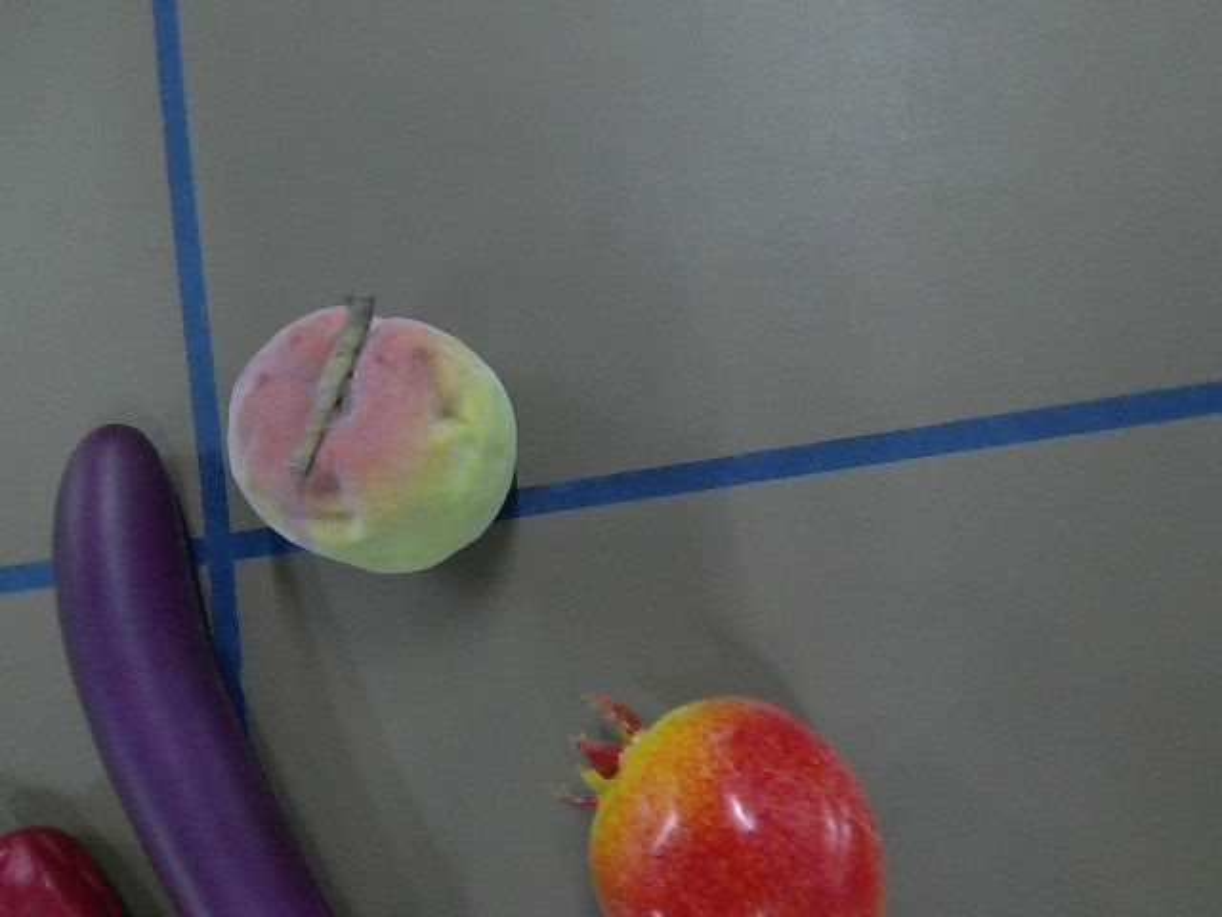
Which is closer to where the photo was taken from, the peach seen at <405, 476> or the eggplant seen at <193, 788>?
The peach is in front.

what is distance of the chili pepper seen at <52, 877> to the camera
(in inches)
Maybe 11.5 in.

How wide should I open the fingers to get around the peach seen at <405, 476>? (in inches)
I'd say 3.4 in.

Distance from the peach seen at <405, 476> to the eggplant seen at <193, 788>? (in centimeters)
Estimated: 13.0 cm.

